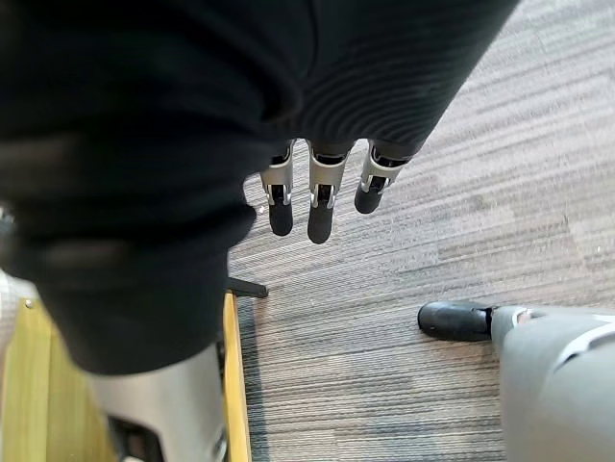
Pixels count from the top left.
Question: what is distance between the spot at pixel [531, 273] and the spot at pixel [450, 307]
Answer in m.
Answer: approximately 0.139 metres

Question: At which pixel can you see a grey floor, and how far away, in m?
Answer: [461, 222], 0.525 metres

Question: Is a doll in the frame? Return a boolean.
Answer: false

